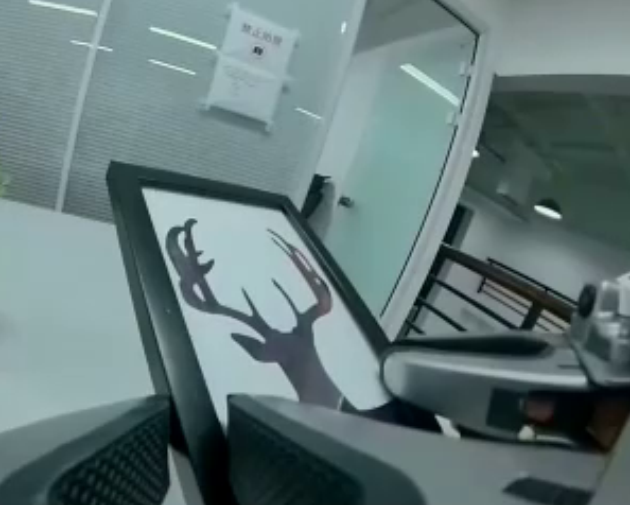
The spot at column 7, row 35 appears at a camera distance of 29.0 inches.
The spot at column 276, row 334 is at a depth of 5.9 inches.
From where the picture was taken, the spot at column 444, row 138 is about 79.4 inches away.
